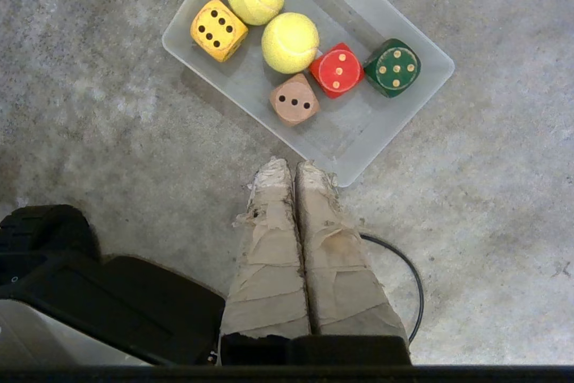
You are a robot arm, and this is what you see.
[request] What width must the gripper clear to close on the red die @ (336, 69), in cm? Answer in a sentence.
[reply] Width-wise, the red die @ (336, 69) comes in at 4.9 cm.
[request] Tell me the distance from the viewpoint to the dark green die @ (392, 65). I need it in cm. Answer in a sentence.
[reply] The image puts the dark green die @ (392, 65) at a depth of 37.2 cm.
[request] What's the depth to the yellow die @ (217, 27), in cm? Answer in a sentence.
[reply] The yellow die @ (217, 27) has a depth from the camera of 36.6 cm.
